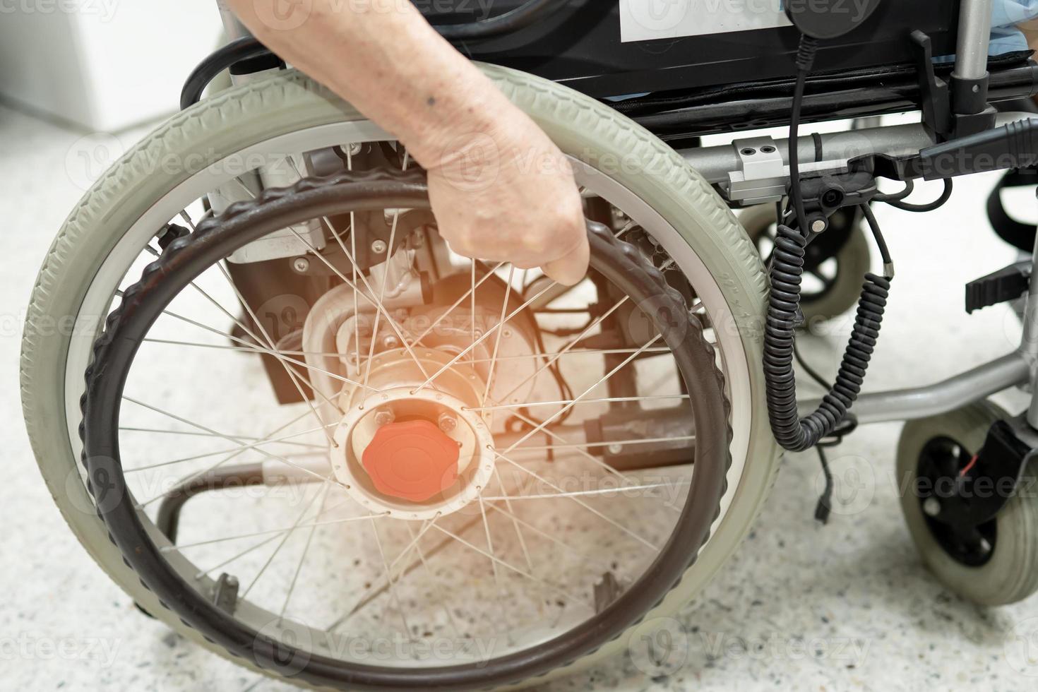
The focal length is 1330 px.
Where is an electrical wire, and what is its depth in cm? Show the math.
Location: (789, 312)
Opposite edges: (804, 35), (817, 443)
Size in pixels = √((817 - 804)² + (443 - 35)²) = 408 px
Real size ≈ 29.9 cm
Distance from the camera = focal length × real size / size in pixels = 1330 × 29.9 / 408 = 97.5 cm
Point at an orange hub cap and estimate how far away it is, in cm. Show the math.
Location: (411, 460)
Opposite edges: (364, 457), (457, 464)
Size in pixels = √((457 - 364)² + (464 - 457)²) = 93 px
Real size ≈ 7.2 cm
Distance from the camera = focal length × real size / size in pixels = 1330 × 7.2 / 93 = 103.0 cm
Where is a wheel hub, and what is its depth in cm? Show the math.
Location: (414, 438)
Opposite edges: (400, 517), (431, 349)
Size in pixels = √((431 - 400)² + (517 - 349)²) = 171 px
Real size ≈ 13.3 cm
Distance from the camera = focal length × real size / size in pixels = 1330 × 13.3 / 171 = 103.4 cm
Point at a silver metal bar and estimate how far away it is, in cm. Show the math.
Location: (940, 392)
Opposite edges: (803, 413), (1029, 371)
Size in pixels = √((1029 - 803)² + (413 - 371)²) = 230 px
Real size ≈ 19.4 cm
Distance from the camera = focal length × real size / size in pixels = 1330 × 19.4 / 230 = 112.2 cm
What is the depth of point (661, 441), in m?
1.185
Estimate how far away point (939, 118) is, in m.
0.966
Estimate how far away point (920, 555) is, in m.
1.240
